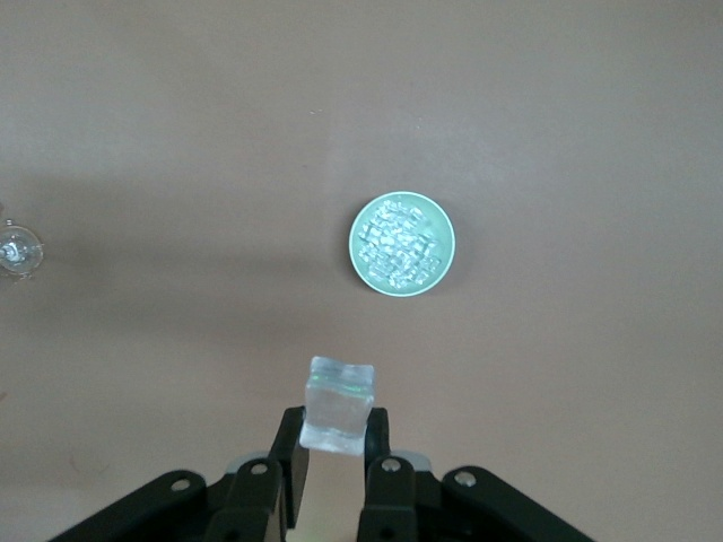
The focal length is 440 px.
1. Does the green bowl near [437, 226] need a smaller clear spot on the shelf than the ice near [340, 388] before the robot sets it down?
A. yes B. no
B.
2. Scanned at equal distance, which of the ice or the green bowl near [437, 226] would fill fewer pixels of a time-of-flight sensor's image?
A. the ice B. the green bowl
A.
